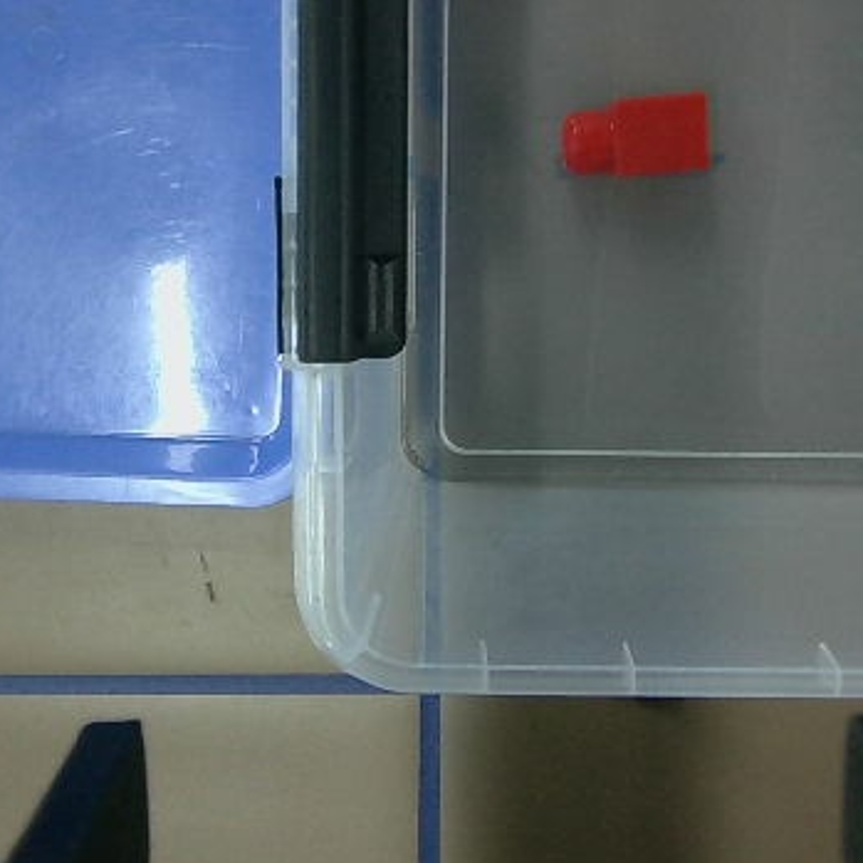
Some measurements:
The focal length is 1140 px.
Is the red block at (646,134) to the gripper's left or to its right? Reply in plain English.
right
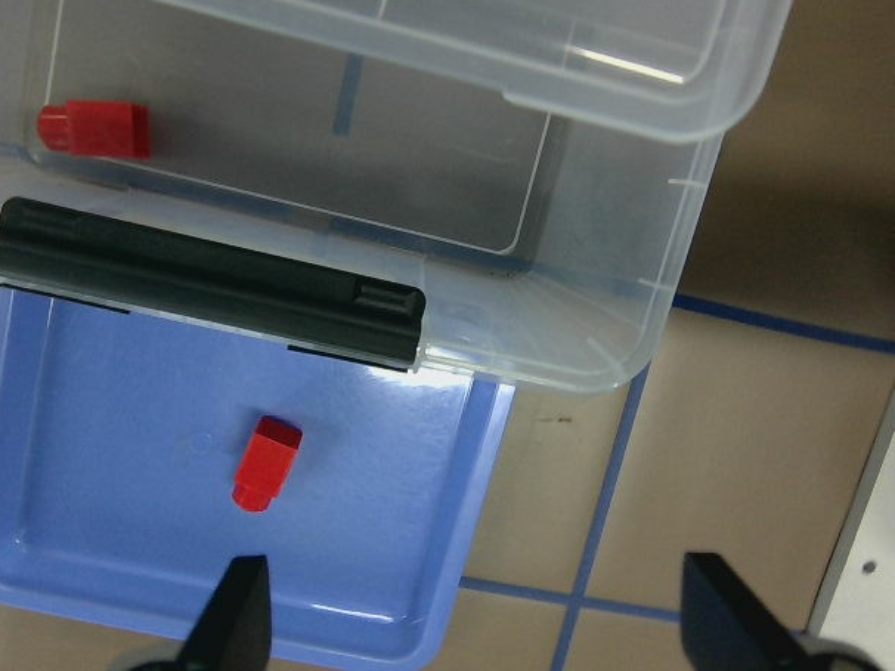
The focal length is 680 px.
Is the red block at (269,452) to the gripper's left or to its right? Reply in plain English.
left
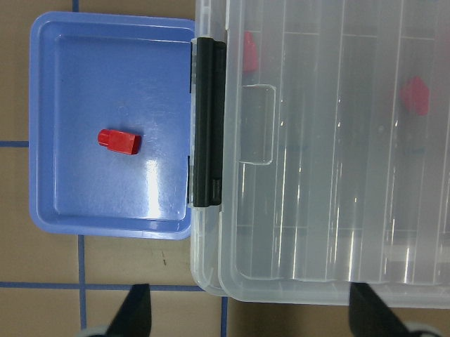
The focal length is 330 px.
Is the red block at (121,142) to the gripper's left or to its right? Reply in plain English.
left
